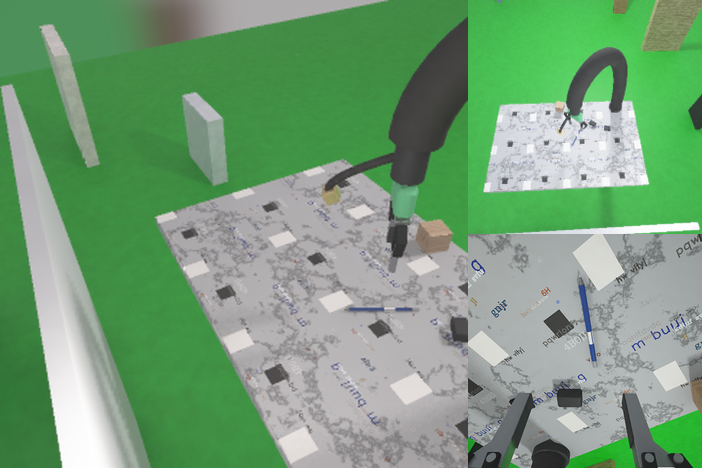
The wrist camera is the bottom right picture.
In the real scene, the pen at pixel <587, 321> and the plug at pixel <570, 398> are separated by 14.0 cm, point to point.
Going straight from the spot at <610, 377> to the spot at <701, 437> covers 192.3 cm.
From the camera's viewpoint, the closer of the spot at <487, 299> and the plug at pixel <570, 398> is the spot at <487, 299>.
